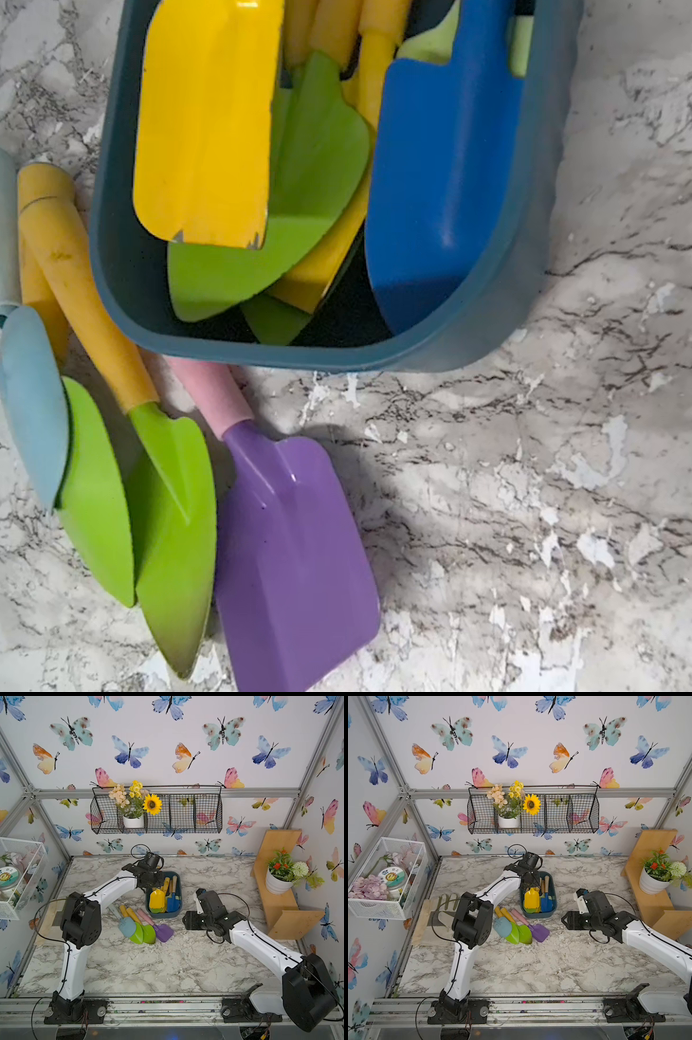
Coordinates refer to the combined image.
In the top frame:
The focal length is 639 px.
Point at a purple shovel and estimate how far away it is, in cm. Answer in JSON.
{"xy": [295, 555], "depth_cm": 24.8}
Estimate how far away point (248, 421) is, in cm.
26.3
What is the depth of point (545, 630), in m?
0.21
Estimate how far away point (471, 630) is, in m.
0.22
